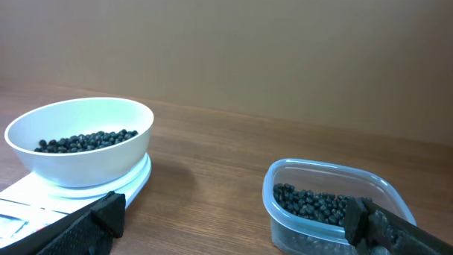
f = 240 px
the white bowl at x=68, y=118 sideways distance from gripper = Left by 25.8 cm
the white scale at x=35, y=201 sideways distance from gripper = Left by 24.4 cm
the white bowl z distance from camera = 36.8 cm
the white scale axial distance ahead of gripper = 14.9 cm
